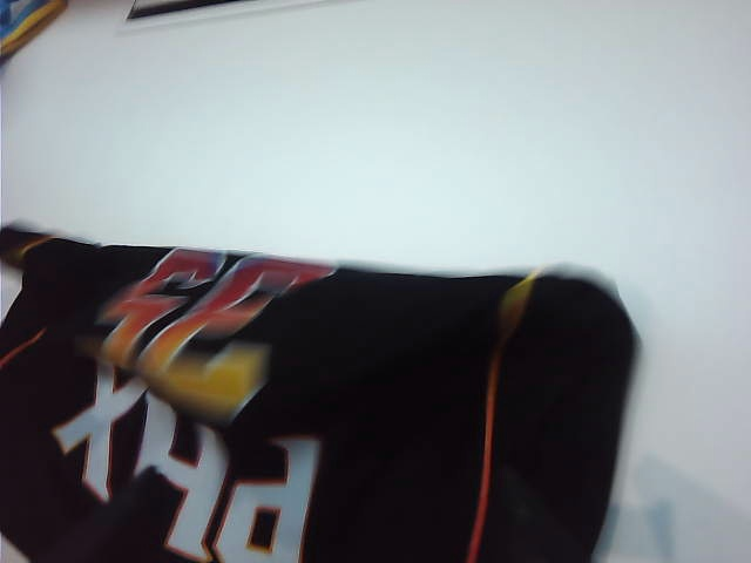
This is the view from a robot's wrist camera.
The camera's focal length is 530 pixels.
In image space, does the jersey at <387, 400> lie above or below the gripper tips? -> Above
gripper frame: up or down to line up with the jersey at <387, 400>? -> Down
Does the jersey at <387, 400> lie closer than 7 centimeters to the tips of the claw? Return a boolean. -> False
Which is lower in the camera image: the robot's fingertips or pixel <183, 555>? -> Pixel <183, 555>
